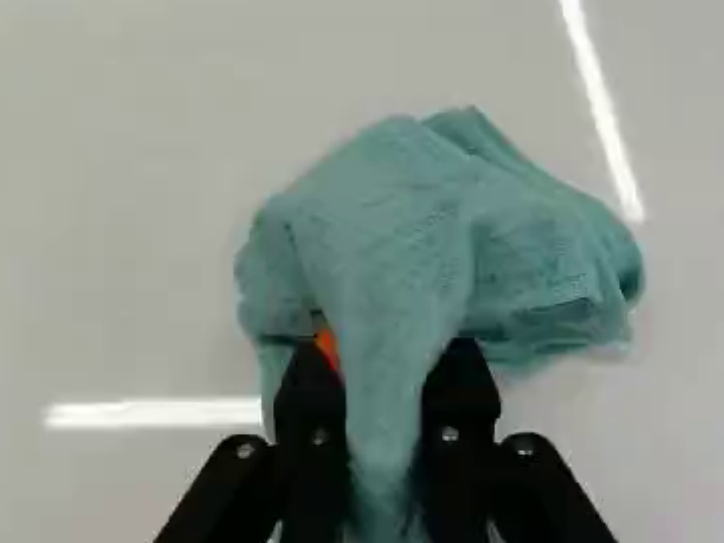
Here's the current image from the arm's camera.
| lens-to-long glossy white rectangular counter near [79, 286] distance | 24 centimetres |
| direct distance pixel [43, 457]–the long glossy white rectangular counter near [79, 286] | 8 centimetres |
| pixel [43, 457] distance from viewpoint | 21 centimetres |
